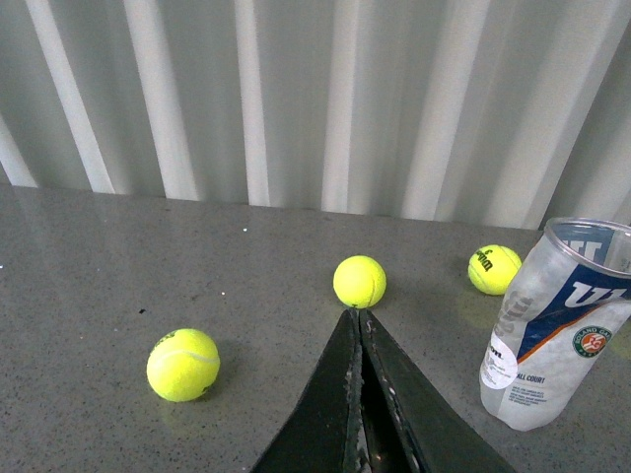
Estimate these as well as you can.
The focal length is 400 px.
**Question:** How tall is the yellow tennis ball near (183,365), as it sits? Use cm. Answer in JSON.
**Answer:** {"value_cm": 6.4}

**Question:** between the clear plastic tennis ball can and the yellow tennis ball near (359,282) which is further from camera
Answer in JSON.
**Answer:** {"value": "yellow tennis ball"}

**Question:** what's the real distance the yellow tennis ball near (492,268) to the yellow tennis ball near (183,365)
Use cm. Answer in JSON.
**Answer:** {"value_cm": 39.8}

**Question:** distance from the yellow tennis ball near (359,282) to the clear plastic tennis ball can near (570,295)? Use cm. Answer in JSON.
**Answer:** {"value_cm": 23.5}

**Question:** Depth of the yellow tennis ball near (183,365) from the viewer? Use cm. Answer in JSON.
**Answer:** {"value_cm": 35.7}

